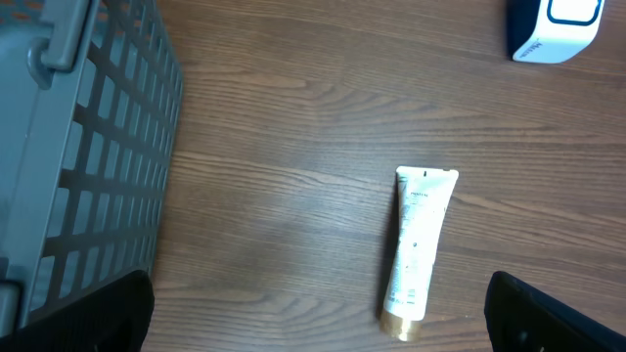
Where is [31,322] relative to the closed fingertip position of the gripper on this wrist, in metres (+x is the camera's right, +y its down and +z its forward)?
(-0.139, 0.038, 0.061)

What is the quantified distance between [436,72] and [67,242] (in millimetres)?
463

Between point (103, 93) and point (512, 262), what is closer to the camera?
point (103, 93)

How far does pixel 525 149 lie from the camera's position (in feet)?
1.496

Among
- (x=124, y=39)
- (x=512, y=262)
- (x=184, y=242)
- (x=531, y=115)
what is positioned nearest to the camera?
(x=124, y=39)

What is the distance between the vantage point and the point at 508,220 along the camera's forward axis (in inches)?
17.33

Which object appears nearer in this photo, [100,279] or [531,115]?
[100,279]

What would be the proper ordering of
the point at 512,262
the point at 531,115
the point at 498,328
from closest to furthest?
the point at 498,328 → the point at 512,262 → the point at 531,115

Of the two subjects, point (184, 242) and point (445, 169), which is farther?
point (445, 169)

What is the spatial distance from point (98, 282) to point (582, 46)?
612mm

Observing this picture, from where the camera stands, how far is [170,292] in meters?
0.390

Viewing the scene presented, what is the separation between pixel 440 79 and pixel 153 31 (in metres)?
0.372

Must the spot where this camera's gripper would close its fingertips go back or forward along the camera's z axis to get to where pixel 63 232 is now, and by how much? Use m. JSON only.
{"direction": "forward", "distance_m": 0.078}

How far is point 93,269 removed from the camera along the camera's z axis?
0.214m

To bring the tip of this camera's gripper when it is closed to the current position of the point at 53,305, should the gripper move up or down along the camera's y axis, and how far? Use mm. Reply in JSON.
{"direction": "down", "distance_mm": 38}

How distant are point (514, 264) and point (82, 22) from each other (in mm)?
521

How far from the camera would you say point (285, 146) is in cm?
42.3

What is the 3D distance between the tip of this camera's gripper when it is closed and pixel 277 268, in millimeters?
323

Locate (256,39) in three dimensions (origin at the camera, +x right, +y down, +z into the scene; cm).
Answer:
(-8.1, -19.0, 43.9)

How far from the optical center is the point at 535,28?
1.371 feet

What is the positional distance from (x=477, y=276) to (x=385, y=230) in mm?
141

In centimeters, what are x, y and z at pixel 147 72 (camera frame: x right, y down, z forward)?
(-14.1, -8.7, 26.5)

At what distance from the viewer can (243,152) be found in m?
0.418

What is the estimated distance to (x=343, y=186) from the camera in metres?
0.424

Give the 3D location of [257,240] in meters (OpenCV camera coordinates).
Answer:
(-0.073, 0.081, 0.406)

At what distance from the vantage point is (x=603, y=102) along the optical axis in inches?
18.83

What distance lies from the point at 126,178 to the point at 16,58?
310 mm
